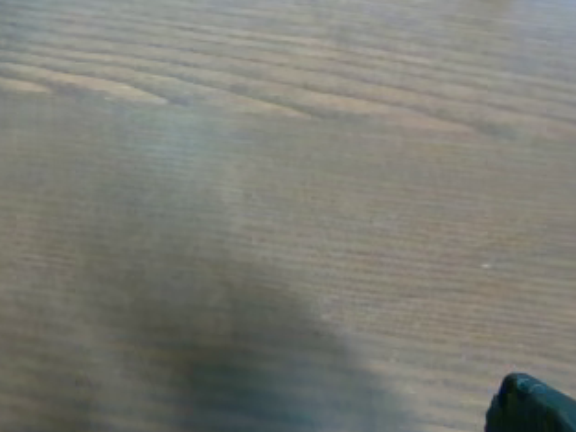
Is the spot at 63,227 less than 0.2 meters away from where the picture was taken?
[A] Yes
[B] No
[B]
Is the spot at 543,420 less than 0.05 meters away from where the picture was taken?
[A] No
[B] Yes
[A]
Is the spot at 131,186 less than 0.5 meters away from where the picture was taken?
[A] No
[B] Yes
[B]
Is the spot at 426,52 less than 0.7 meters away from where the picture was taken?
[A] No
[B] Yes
[B]
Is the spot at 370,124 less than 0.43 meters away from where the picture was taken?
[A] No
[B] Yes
[B]
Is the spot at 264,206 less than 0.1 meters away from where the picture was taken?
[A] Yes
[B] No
[B]
